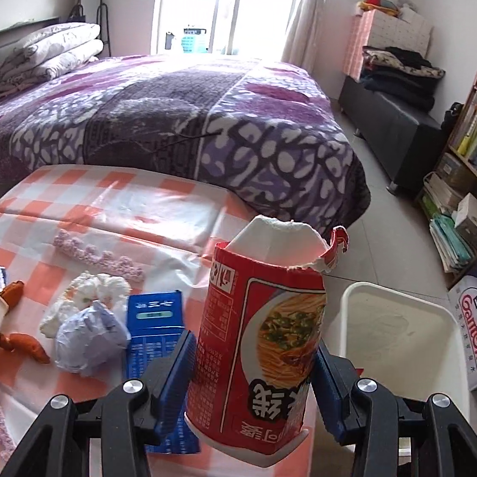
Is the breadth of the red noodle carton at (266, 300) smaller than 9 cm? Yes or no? yes
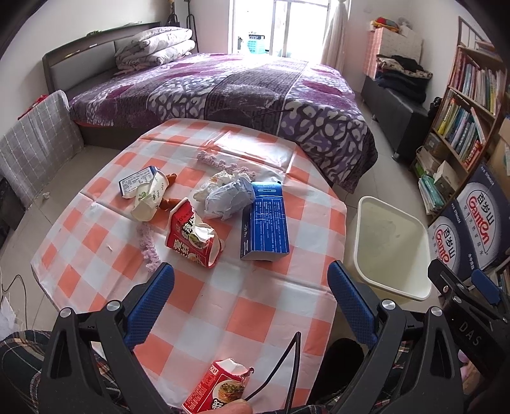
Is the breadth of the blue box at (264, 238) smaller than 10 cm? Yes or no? yes
